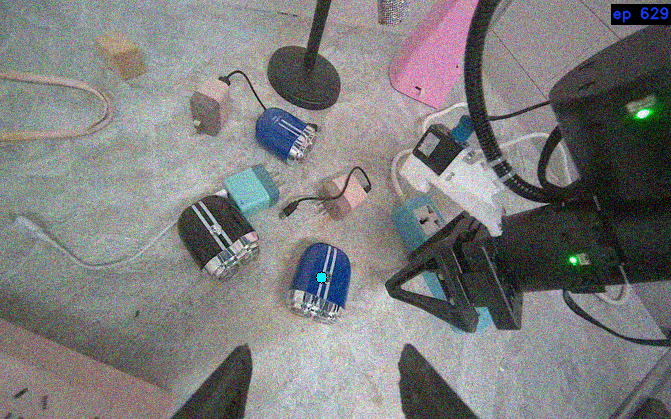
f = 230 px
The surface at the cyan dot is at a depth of 220 mm.
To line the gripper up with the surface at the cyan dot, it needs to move 4 mm left.
